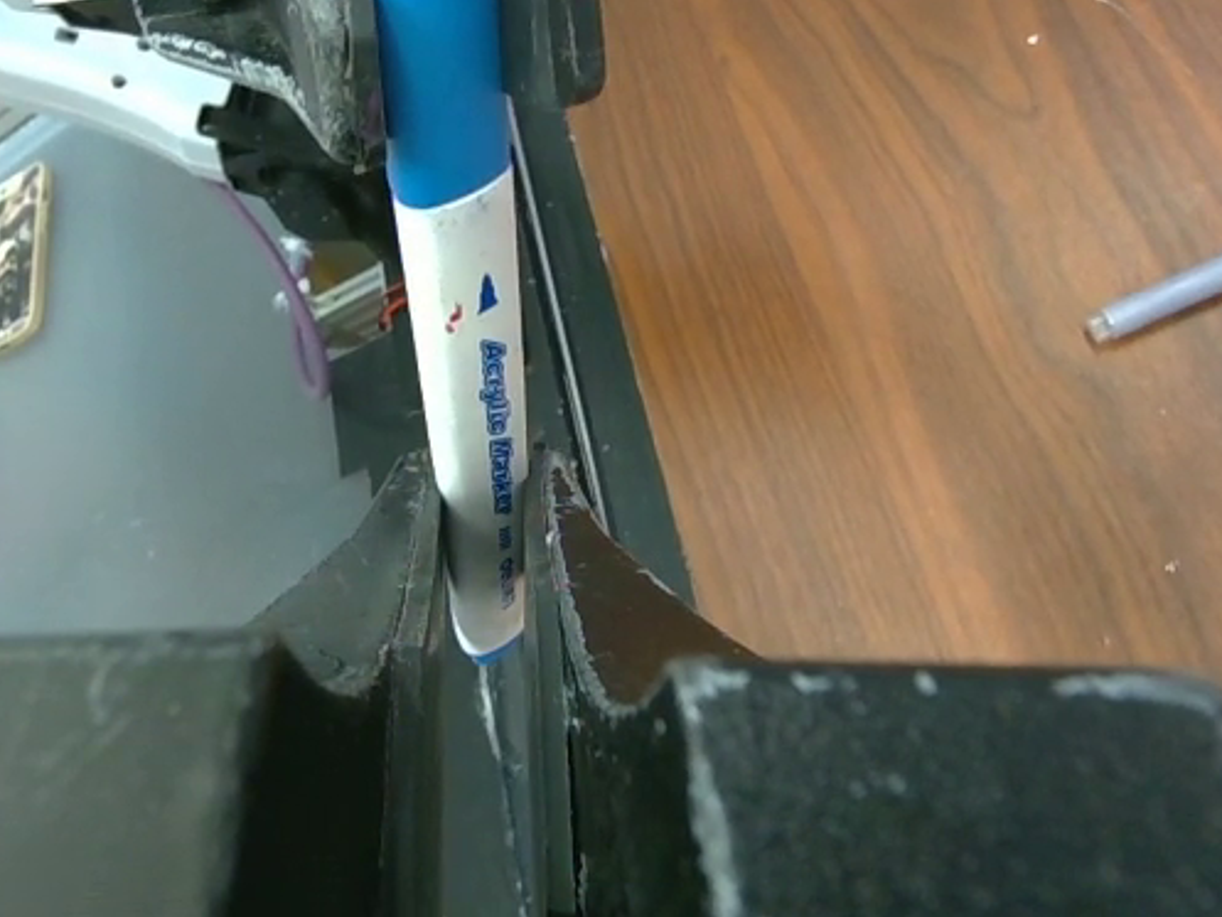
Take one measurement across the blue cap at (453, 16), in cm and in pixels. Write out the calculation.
Real size ≈ 1.0 cm
Edge pixels: (380, 27), (497, 11)
Size in pixels = √((497 − 380)² + (27 − 11)²) = 118 px
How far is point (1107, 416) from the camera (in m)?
0.323
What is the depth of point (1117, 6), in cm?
36.1
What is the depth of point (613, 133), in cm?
47.3
